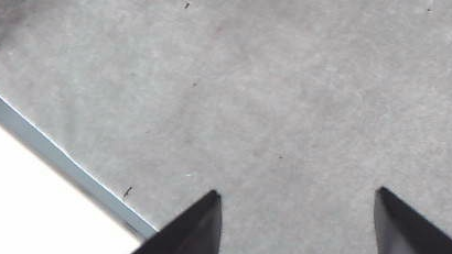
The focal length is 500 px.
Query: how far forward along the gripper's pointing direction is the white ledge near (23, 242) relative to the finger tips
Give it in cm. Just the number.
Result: 20
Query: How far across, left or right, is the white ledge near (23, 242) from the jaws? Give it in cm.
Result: left: 20
